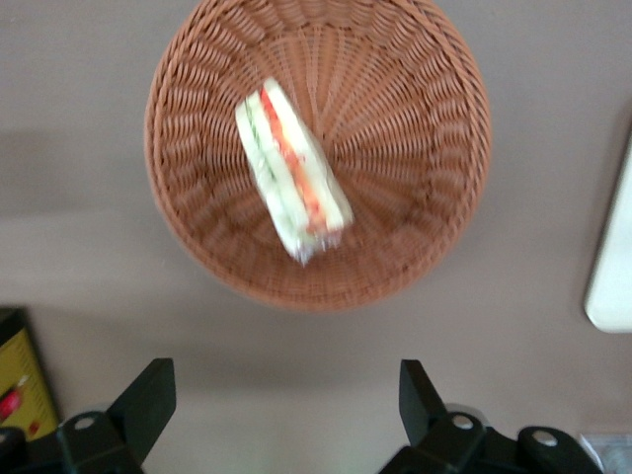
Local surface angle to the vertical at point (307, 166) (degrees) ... 53
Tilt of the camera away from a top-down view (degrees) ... 21
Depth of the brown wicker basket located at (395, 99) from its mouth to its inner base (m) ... 0.045
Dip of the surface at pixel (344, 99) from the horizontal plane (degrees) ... 3
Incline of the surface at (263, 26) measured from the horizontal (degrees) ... 53
